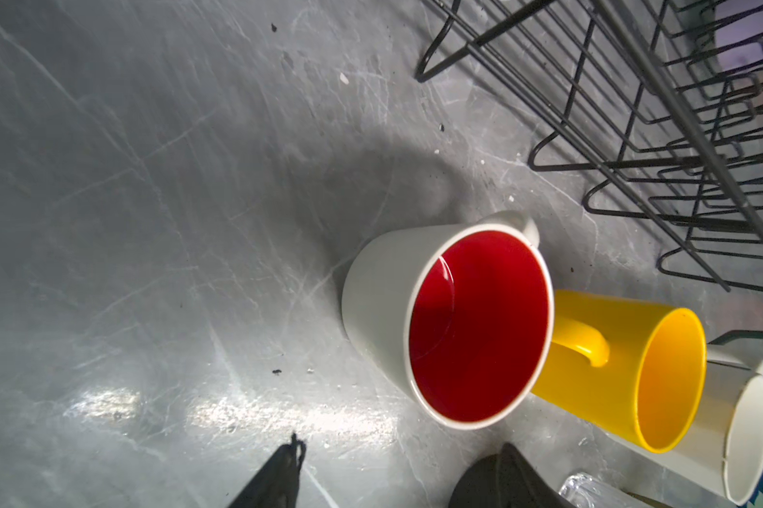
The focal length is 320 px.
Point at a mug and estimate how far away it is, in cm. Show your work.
Position in the image: (622, 374)
Endpoints: (608, 430), (638, 301)
Size in the image = √((638 − 608)² + (430 − 301)²) = 132 px
True size ≈ 7.4 cm
Distance from the camera = focal length × true size / size in the image = 320 × 7.4 / 132 = 17.9 cm
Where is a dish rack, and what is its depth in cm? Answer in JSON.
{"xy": [694, 138], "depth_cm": 13.7}
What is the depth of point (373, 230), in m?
0.198
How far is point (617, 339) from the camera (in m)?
0.181
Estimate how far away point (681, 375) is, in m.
0.212
